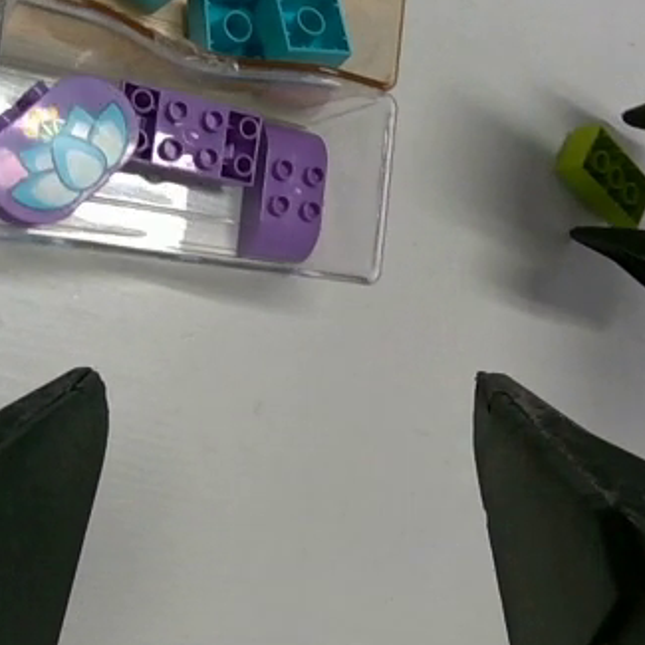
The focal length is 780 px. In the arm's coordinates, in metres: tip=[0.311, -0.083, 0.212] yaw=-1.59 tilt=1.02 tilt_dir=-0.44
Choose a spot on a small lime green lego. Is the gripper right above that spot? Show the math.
Small lime green lego: pixel (596, 165)
Going straight down, the gripper lands at: (34, 344)
Error right in the image ~ 0.311 m
Error up in the image ~ 0.097 m
Image right, in the arm's axes = (cos(yaw), sin(yaw)) = (cos(-1.59), sin(-1.59)) = (-0.019, -1.000)
Image up, in the arm's axes = (-sin(yaw), cos(yaw)) = (1.000, -0.019)
Move = error right * image right + error up * image up = 0.311 * (-0.019, -1.000) + 0.097 * (1.000, -0.019) = (0.091, -0.313) m
Target = tip + move = (0.311, -0.083) + (0.091, -0.313) = (0.402, -0.396) m
Length of the move = sqrt(0.091**2 + (-0.313)**2) = 0.326 m
Lined up (within 0.02 m)? 0.326 >= 0.02, so no
